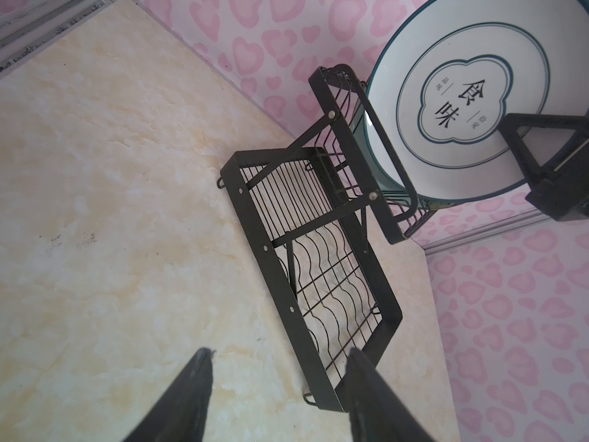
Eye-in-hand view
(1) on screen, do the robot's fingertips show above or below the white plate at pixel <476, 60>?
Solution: Below.
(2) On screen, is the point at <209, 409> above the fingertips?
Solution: No.
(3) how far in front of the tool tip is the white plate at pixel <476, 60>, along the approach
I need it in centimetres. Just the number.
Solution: 23.0
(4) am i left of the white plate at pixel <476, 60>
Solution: Yes.
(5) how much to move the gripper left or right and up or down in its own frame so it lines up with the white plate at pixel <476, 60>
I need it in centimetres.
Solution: right 20.8, up 11.2
